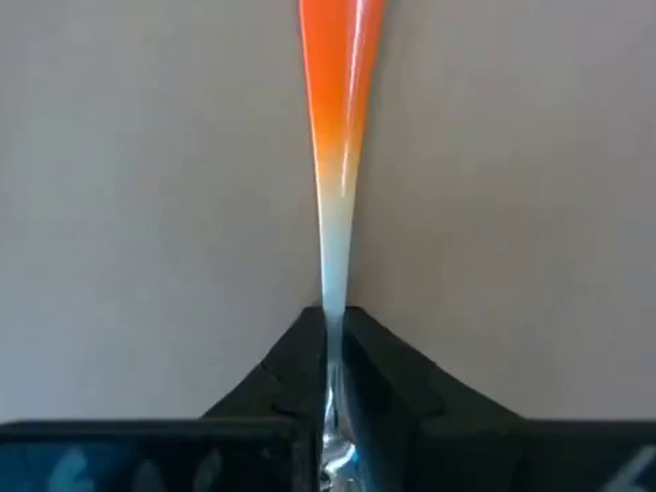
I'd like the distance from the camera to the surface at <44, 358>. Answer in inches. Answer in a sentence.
The camera is separated from the surface at <44, 358> by 3.5 in.
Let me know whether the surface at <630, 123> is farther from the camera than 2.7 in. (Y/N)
Y
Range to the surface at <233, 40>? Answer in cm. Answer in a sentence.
In camera coordinates, the surface at <233, 40> has a depth of 7.6 cm.
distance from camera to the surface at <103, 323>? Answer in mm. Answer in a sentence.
The distance from the camera to the surface at <103, 323> is 88 mm.
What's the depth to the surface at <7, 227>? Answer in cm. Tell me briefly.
The surface at <7, 227> sits 7.9 cm from the camera.
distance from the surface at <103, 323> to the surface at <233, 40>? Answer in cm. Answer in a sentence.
The actual distance between the surface at <103, 323> and the surface at <233, 40> is close to 6.1 cm.
